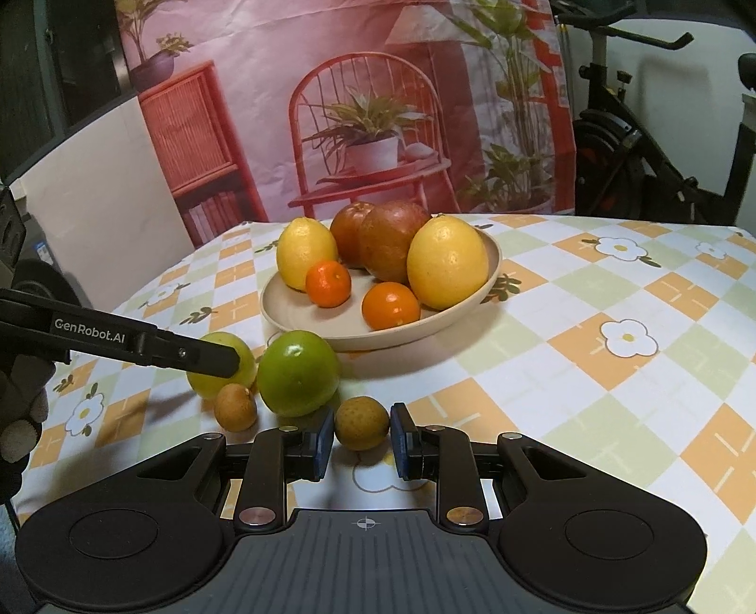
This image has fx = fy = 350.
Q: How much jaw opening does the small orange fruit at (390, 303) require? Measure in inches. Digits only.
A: 1.5
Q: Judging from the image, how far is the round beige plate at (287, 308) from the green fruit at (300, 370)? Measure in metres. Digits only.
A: 0.133
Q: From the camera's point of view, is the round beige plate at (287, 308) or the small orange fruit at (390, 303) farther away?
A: round beige plate
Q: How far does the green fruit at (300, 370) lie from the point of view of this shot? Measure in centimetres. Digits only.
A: 17.6
